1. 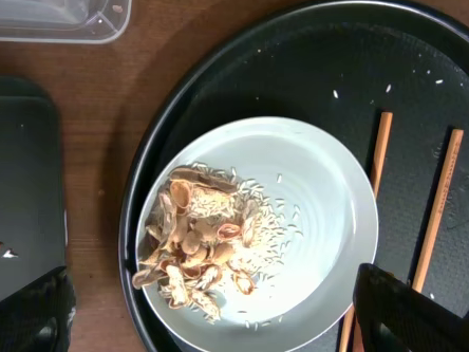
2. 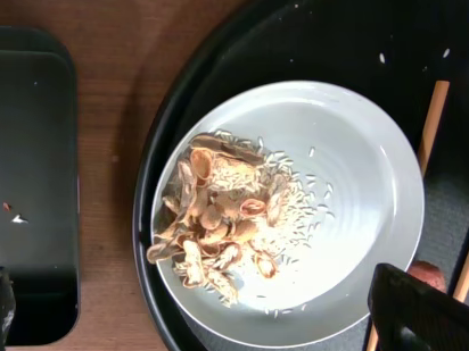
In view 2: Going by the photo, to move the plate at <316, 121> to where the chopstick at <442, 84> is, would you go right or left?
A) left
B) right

B

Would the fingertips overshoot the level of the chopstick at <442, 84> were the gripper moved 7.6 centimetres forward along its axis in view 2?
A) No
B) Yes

A

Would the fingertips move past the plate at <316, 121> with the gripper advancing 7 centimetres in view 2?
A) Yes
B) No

B

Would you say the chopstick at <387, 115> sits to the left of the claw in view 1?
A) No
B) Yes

A

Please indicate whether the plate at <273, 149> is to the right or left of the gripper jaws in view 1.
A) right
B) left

A

